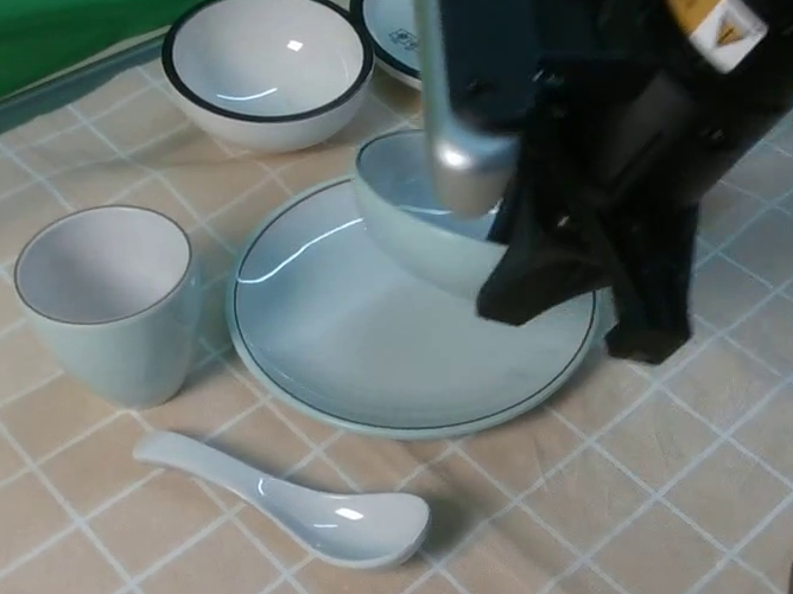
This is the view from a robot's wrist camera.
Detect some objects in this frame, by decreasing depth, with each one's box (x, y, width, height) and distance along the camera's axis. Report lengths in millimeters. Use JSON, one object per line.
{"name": "light blue cup", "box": [14, 205, 188, 203], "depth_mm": 482}
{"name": "white soup spoon", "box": [133, 432, 296, 137], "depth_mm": 444}

